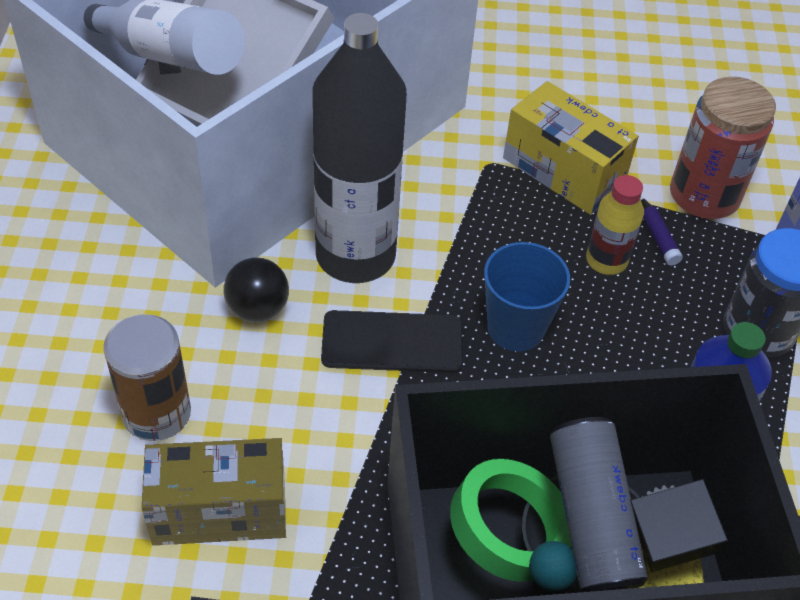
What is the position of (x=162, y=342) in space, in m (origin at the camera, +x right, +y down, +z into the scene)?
(-0.211, 0.038, 1.027)

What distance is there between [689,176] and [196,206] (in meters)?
0.541

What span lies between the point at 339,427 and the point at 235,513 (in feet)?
0.522

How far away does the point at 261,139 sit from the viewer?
1.126m

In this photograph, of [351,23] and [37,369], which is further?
[37,369]

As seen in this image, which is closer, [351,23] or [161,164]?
[351,23]

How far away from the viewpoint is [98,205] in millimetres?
1284

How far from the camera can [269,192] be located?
119.2 centimetres

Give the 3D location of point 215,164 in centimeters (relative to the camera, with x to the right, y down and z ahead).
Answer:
(-17.5, -12.8, 109.3)

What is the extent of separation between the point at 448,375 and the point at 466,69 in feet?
1.300

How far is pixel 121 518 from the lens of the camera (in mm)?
1054

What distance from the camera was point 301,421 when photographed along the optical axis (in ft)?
3.692

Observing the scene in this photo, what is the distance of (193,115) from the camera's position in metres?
1.177

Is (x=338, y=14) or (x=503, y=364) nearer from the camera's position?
(x=503, y=364)

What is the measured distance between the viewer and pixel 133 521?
105.3 cm

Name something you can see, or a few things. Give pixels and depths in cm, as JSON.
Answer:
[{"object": "box", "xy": [568, 146], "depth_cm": 126.4}, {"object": "can", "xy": [148, 376], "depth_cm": 101.5}]

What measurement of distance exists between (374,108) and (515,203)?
1.033ft

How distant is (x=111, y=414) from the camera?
112.0 cm
